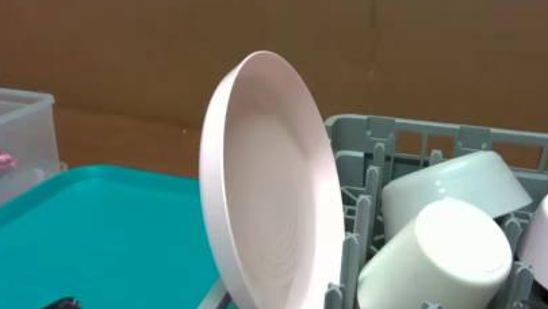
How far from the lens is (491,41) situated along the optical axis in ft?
1.68

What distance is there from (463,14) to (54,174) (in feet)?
1.78

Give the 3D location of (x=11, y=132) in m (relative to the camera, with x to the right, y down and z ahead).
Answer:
(-0.288, -0.024, 0.493)

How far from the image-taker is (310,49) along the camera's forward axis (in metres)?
0.61

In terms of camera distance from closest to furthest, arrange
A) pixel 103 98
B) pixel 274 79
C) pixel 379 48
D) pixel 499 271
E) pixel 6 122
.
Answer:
pixel 499 271, pixel 274 79, pixel 6 122, pixel 379 48, pixel 103 98

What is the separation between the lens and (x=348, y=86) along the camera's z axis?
23.92 inches

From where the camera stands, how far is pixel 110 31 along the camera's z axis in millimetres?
753

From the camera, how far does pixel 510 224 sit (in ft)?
0.95

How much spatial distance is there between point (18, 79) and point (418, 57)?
802 millimetres

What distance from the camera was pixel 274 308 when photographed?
257mm

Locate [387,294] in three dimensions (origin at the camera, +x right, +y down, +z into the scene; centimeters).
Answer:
(6.9, 8.4, 25.9)

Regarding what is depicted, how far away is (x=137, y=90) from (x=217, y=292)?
2.016 feet

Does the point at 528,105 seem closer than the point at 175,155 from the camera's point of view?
Yes

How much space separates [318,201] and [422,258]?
0.441 ft

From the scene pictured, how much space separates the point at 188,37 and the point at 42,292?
0.43 metres

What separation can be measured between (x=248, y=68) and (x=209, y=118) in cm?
5.6

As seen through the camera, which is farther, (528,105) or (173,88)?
(173,88)

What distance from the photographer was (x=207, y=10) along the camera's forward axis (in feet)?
2.14

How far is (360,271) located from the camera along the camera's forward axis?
12.76 inches

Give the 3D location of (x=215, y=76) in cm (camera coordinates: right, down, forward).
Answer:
(-9.0, -12.1, 69.2)

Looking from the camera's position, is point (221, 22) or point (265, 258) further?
point (221, 22)

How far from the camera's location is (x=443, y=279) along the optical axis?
0.22 metres

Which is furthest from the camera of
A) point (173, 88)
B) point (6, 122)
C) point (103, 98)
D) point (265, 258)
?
point (103, 98)
